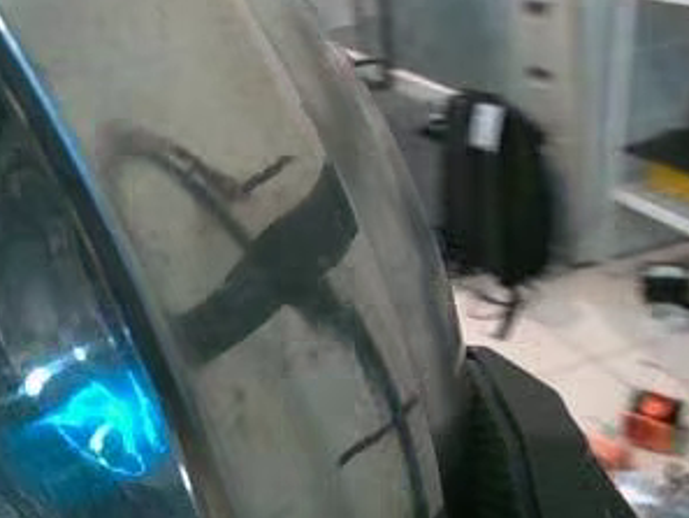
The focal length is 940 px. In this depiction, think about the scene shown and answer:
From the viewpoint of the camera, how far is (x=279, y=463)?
0.060 metres

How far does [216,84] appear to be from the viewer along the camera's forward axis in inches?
2.43

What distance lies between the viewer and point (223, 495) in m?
0.057

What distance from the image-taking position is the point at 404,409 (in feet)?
0.228

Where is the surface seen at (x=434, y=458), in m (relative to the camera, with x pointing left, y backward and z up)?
(-0.007, -0.072, -0.015)

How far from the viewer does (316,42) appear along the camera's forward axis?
74 mm

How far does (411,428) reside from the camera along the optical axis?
7.0 cm

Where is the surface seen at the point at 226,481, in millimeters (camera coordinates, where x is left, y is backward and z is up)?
(7, -57, -14)

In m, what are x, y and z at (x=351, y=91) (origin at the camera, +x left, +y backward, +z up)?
(0.000, -0.077, 0.014)

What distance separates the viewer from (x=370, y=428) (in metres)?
0.066

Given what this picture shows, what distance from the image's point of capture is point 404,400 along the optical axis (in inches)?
2.74

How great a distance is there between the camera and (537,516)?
0.070 metres
